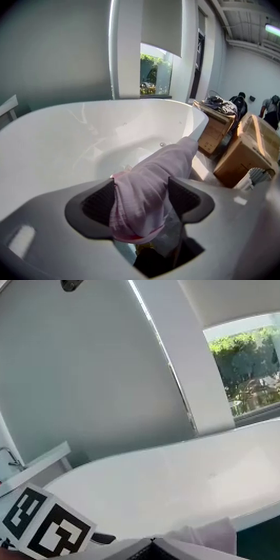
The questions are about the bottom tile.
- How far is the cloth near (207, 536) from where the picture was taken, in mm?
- about 201 mm
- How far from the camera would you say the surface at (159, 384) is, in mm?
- about 1013 mm
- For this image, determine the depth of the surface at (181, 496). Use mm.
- about 788 mm
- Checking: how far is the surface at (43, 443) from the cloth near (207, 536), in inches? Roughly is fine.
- about 56 in
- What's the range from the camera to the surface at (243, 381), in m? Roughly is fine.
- about 1.04 m
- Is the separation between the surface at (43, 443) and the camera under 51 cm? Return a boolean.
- false
